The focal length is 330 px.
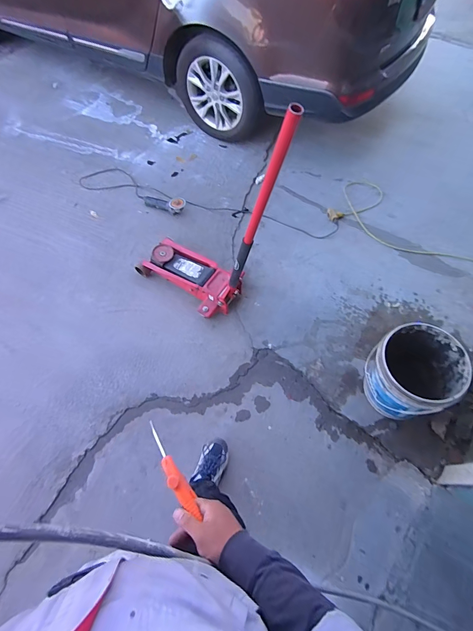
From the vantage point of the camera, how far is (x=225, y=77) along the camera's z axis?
78.59 inches

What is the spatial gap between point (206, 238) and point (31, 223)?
1090 mm

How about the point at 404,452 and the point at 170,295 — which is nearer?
the point at 404,452

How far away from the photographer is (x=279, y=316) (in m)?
1.65

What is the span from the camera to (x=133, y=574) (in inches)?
13.75

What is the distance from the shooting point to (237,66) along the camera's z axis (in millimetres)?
1899

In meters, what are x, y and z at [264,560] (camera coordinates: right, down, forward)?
(0.041, 0.347, 0.485)

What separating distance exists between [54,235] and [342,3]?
1934mm

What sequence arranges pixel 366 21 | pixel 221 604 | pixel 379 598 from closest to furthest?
pixel 221 604
pixel 379 598
pixel 366 21

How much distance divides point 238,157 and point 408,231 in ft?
4.07

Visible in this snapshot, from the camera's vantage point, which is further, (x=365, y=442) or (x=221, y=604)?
(x=365, y=442)

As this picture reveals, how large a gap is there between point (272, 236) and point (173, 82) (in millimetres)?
1412

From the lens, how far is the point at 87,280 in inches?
69.07

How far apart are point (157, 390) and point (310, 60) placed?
6.164 ft

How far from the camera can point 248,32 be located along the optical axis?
6.950ft

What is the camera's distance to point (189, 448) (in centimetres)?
139.2

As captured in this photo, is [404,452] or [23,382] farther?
[23,382]

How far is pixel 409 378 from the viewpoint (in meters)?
1.49

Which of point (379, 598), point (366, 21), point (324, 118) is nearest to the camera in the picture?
point (379, 598)

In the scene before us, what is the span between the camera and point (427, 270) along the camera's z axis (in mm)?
1771

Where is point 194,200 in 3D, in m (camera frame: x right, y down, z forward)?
(-0.260, -0.719, 2.041)

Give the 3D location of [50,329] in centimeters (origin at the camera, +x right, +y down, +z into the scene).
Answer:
(-90.9, 6.4, 164.9)

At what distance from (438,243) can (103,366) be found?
199.0cm
